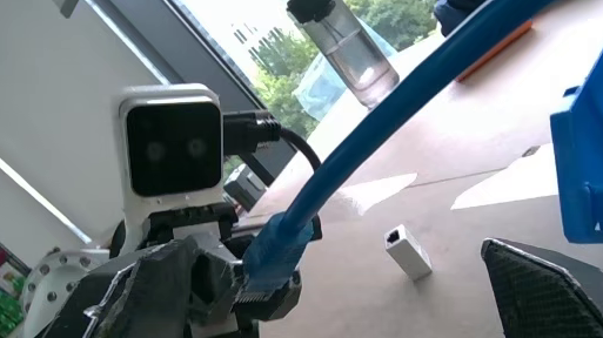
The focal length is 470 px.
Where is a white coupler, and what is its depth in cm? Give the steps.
Pixel: (408, 252)
Edges: (389, 231), (426, 275)
Size in the image = √((426 - 389)² + (275 - 231)²) = 57 px
Real size ≈ 4.0 cm
Depth = focal length × real size / size in the image = 470 × 4.0 / 57 = 33.0 cm
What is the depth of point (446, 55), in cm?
6.7
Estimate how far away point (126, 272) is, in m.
0.08
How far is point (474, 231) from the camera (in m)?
0.32
